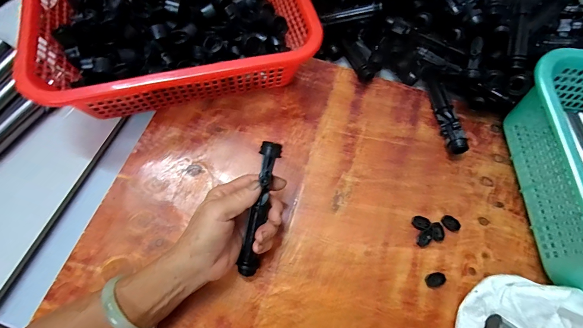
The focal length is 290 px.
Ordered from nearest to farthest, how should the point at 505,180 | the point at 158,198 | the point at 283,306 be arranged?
the point at 283,306 → the point at 158,198 → the point at 505,180

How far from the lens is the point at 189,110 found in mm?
408

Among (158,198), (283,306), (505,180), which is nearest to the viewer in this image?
(283,306)

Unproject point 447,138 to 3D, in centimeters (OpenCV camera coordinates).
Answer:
(21.6, -3.5, 40.7)

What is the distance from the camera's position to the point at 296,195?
1.212ft

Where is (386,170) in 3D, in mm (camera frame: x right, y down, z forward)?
(126, 9, 390)

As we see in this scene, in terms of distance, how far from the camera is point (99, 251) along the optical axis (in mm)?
331

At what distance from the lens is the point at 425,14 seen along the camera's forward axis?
1.345 ft

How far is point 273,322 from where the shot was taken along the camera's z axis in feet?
1.036

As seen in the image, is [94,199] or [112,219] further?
[94,199]

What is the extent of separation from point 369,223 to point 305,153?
0.122 metres

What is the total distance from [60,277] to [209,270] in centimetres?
17.6

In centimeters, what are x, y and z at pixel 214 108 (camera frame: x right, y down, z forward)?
(-10.9, -7.9, 41.6)

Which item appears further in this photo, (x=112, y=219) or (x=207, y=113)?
(x=207, y=113)

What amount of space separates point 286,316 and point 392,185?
8.06 inches

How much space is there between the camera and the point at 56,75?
0.360m

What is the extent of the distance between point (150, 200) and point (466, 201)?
0.397 metres

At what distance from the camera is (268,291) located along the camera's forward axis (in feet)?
1.072

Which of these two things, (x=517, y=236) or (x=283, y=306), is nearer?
(x=283, y=306)

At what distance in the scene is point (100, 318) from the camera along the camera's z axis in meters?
0.258

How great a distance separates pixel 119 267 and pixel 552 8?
647mm

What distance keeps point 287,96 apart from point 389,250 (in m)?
0.248

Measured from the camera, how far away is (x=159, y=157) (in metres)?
0.379
